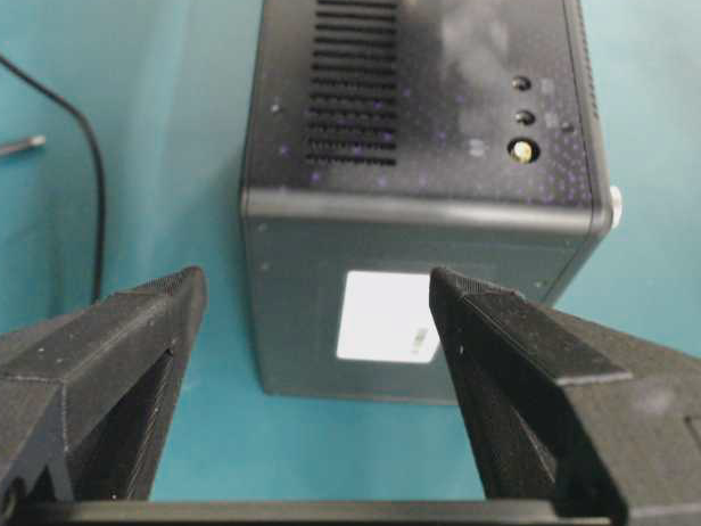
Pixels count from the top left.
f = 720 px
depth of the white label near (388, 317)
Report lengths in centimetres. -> 29.1
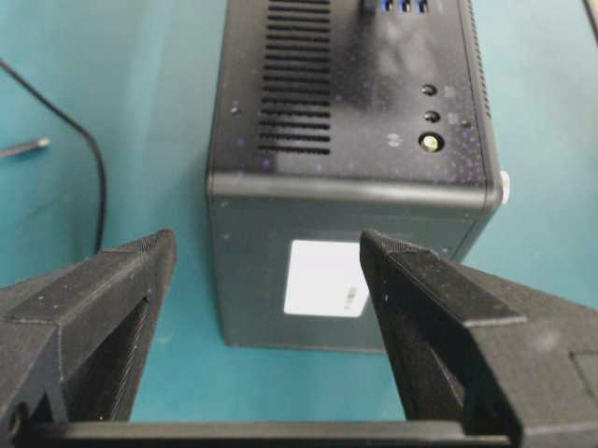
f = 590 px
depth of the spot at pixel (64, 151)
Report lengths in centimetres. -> 48.1
